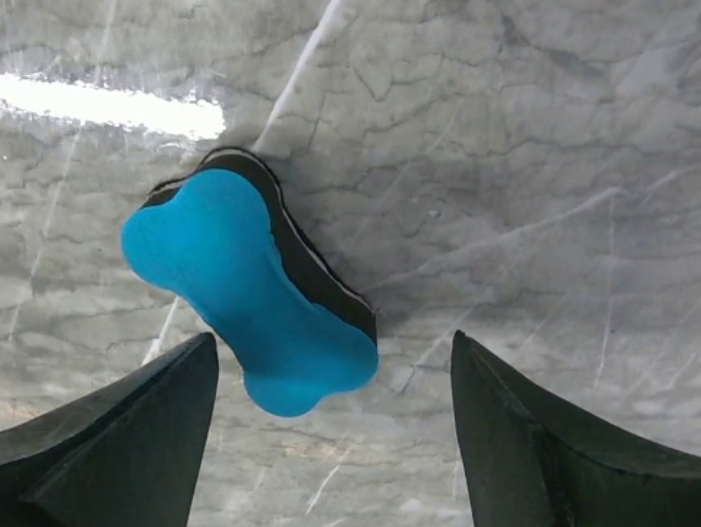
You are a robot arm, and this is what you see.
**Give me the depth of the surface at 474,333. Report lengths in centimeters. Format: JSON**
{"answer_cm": 17.0}

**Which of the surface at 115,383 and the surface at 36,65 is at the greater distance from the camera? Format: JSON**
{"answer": "surface at 36,65"}

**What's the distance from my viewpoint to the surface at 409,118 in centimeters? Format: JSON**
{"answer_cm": 13.8}

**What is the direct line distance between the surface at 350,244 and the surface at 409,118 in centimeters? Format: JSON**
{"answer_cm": 3.7}

